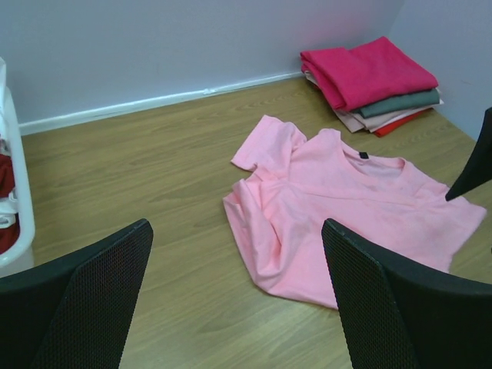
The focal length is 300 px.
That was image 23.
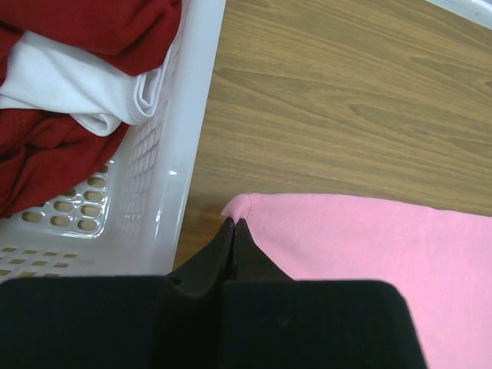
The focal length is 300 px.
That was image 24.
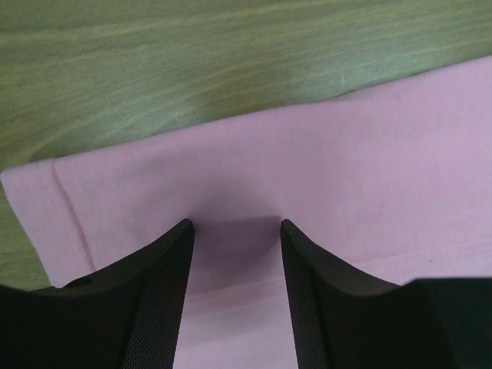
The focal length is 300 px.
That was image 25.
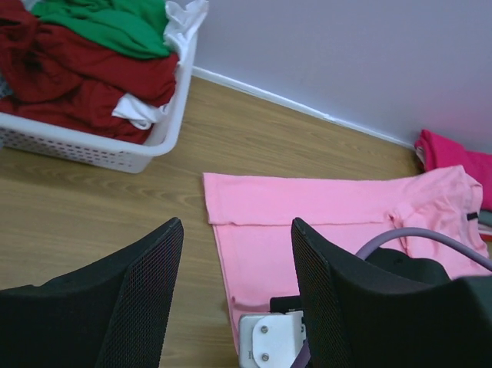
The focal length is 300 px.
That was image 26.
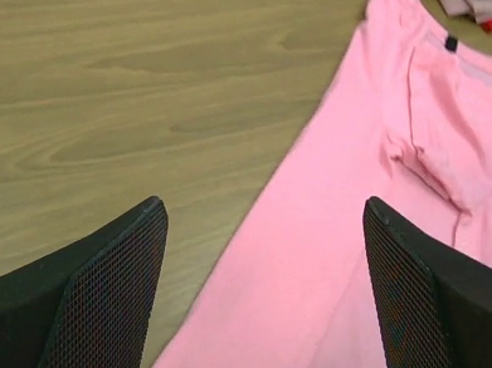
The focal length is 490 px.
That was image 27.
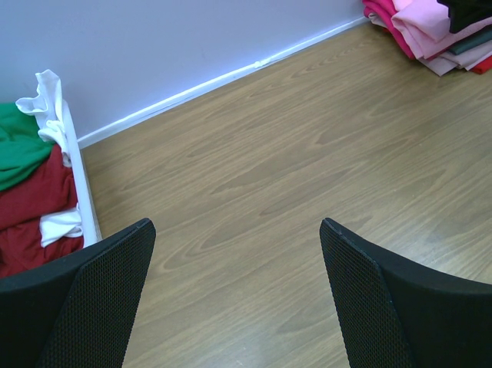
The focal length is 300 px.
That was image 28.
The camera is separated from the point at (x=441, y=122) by 47.6 centimetres.
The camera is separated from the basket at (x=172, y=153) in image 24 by 11.5 centimetres.
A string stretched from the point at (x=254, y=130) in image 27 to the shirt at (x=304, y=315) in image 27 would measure 16.5 centimetres.
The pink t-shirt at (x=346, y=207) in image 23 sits 53.8 centimetres from the camera.
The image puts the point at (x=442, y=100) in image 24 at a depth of 29.7 centimetres.
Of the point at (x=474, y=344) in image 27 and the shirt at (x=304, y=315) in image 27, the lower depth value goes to the point at (x=474, y=344) in image 27.
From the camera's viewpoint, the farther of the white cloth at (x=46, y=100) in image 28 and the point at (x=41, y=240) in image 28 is the white cloth at (x=46, y=100) in image 28.
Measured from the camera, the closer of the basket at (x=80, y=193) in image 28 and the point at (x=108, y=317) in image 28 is the point at (x=108, y=317) in image 28.
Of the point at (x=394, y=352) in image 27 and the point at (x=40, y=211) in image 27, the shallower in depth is the point at (x=394, y=352) in image 27.
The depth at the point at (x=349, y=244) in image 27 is 42.5 centimetres.
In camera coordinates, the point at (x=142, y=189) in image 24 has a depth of 13.1 centimetres.
